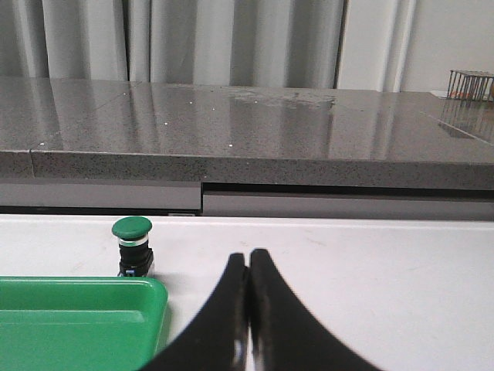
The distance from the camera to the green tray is 0.366 m.
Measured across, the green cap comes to 0.039 m.
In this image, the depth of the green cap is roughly 0.383 m.
